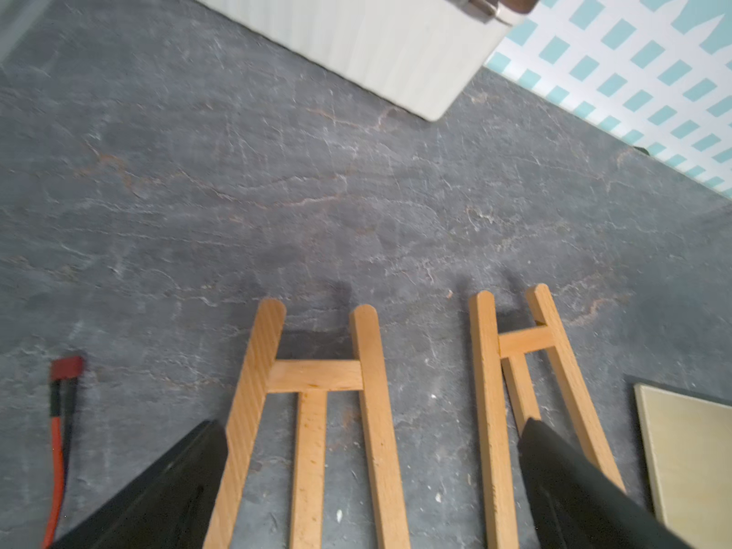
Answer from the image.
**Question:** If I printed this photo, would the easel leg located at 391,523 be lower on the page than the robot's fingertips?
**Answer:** Yes.

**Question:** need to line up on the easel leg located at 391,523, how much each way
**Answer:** 0.5 in right, then 5.3 in down.

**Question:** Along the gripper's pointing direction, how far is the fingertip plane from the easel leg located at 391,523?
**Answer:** Roughly 1.6 in.

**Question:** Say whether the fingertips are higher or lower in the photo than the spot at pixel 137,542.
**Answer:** Higher.

